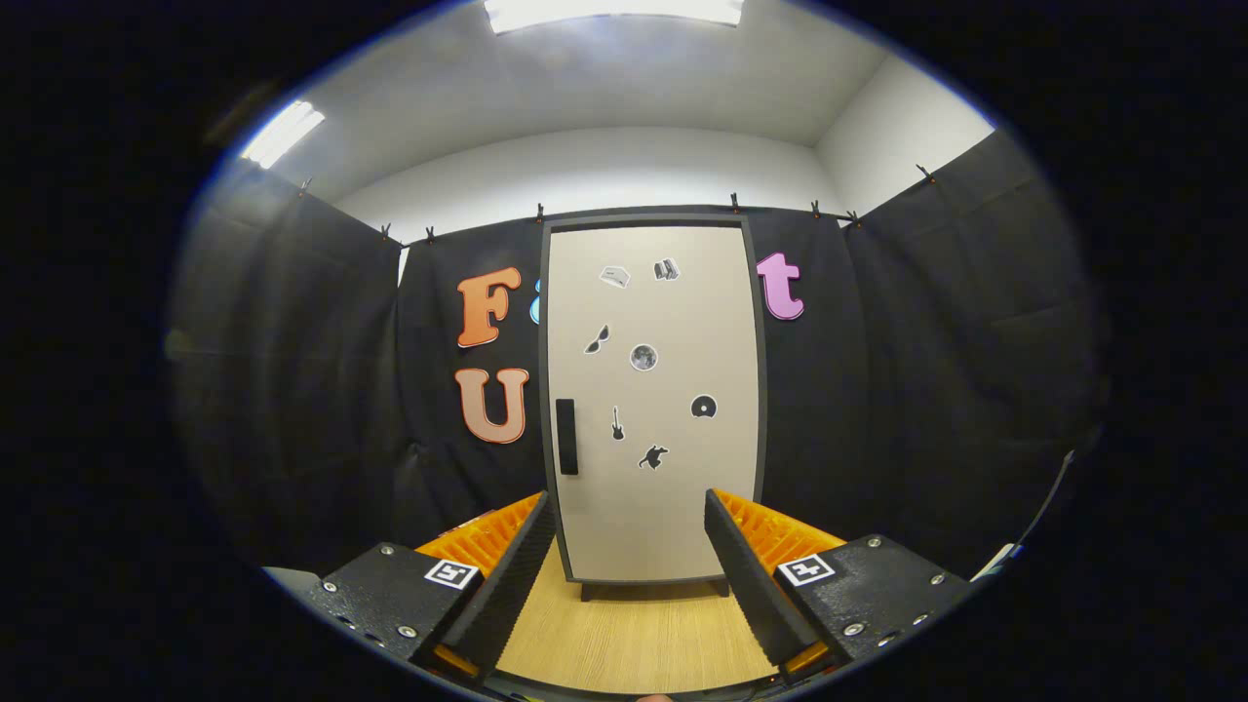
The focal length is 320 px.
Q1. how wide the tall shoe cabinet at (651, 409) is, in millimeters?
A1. ~314 millimeters.

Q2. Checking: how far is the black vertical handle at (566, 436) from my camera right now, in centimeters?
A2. ~44 centimeters.

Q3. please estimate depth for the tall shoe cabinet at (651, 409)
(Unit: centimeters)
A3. ~44 centimeters.

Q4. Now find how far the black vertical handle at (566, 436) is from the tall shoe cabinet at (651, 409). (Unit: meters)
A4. ~0.13 meters.

